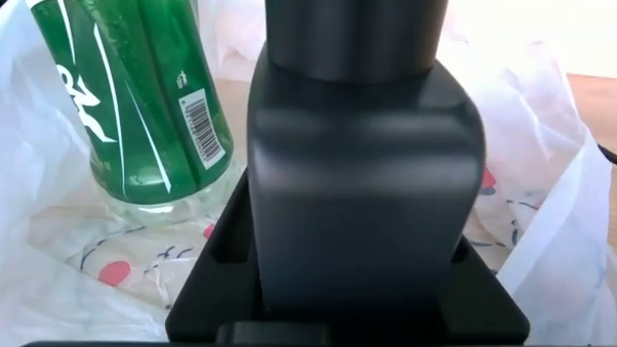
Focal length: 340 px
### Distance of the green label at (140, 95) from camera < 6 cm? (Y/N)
N

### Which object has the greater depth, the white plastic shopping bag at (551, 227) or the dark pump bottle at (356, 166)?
The white plastic shopping bag

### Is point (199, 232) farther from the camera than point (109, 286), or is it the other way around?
Point (199, 232)

